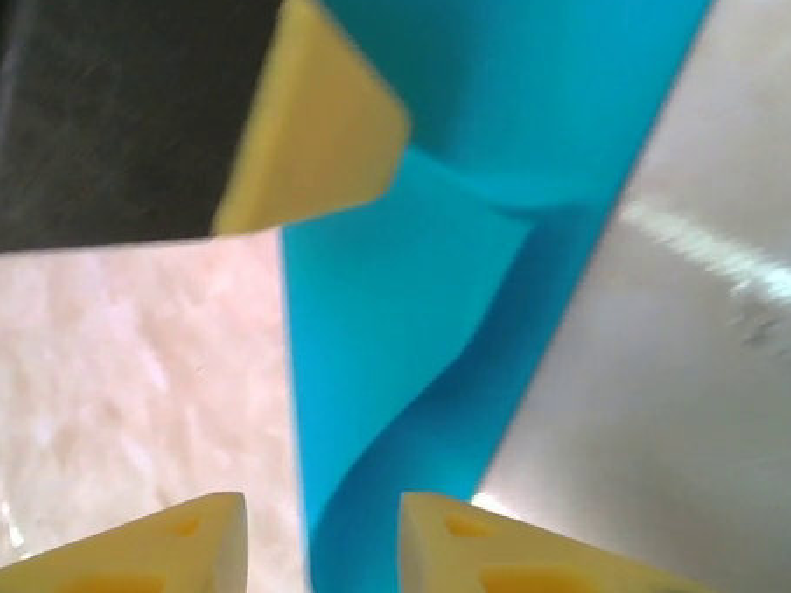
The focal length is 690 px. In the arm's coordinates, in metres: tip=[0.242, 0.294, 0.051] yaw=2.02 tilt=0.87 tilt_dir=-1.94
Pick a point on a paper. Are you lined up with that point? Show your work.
Paper: pixel (462, 362)
Where the gripper would land if lowered straight down: (470, 482)
Offset right in the picture ≈ -0.001 m
Offset up in the picture ≈ 0.021 m
Picture right, in the arm's axes = (cos(yaw), sin(yaw)) = (cos(2.02), sin(2.02)) = (-0.434, 0.901)
Picture up, in the arm's axes = (-sin(yaw), cos(yaw)) = (-0.901, -0.434)
Move = offset right · picture right + offset up · picture up = -0.001 · (-0.434, 0.901) + 0.021 · (-0.901, -0.434) = (-0.018, -0.010) m
New position = tip + move = (0.242, 0.294) + (-0.018, -0.010) = (0.224, 0.284) m
Length of the move = √((-0.018)² + (-0.010)²) = 0.021 m
Lined up (within 0.02 m)? 0.021 ≥ 0.02, so no
